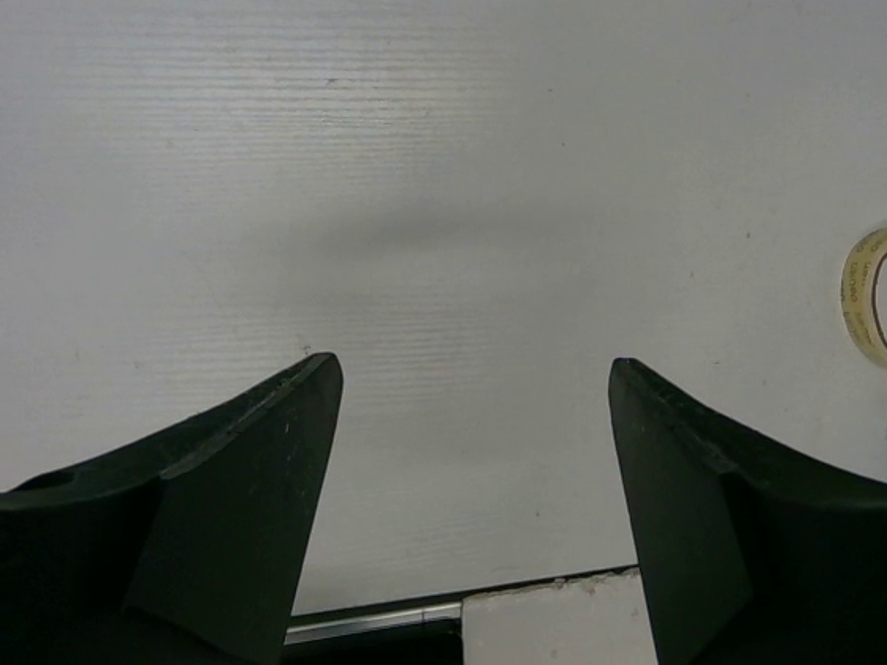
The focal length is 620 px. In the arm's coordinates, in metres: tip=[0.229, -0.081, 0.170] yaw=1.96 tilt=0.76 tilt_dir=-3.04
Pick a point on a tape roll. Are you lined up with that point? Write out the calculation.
Tape roll: at (859, 282)
Spot straight below the gripper: (402, 282)
Offset right in the picture ≈ 0.257 m
Offset up in the picture ≈ -0.007 m
Picture right, in the arm's axes = (cos(yaw), sin(yaw)) = (cos(1.96), sin(1.96)) = (-0.379, 0.925)
Picture up, in the arm's axes = (-sin(yaw), cos(yaw)) = (-0.925, -0.379)
Move = offset right * picture right + offset up * picture up = 0.257 * (-0.379, 0.925) + (-0.007) * (-0.925, -0.379) = (-0.091, 0.240) m
New position = tip + move = (0.229, -0.081) + (-0.091, 0.240) = (0.138, 0.159) m
Length of the move = sqrt((-0.091)^2 + 0.240^2) = 0.257 m
Lined up (within 0.02 m)? 0.257 >= 0.02, so no
